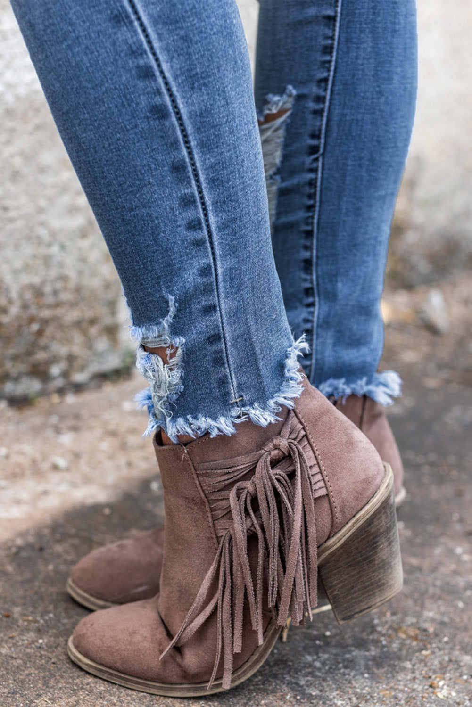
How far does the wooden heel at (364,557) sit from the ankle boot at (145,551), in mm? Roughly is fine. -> 158
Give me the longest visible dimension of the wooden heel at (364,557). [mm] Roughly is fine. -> 91
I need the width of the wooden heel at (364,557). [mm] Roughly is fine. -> 47
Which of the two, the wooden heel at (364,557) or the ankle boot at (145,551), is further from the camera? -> ankle boot
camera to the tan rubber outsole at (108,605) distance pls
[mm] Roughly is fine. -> 560
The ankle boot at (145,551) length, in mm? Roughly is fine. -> 232
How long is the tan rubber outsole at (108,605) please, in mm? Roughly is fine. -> 217
